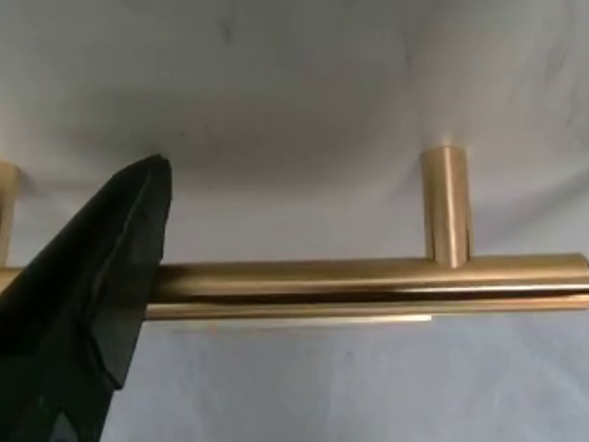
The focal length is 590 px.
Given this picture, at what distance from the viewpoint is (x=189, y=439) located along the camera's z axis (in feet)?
1.685

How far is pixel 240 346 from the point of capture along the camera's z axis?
523 mm

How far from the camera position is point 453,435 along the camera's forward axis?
49.0 cm

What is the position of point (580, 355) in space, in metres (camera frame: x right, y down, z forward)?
(0.247, 0.117, 0.491)

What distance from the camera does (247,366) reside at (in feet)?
1.703

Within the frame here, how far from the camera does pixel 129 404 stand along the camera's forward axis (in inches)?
20.55

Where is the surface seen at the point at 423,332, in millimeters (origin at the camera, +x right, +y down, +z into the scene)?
(112, 97, 509)

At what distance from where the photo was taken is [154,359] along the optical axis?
1.736 ft

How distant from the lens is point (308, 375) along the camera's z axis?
512 mm

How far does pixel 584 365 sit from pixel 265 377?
275 millimetres

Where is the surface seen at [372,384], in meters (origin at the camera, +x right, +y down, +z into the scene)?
(0.067, 0.140, 0.505)

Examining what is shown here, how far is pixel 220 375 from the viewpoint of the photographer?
52.0cm

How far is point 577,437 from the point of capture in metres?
0.481
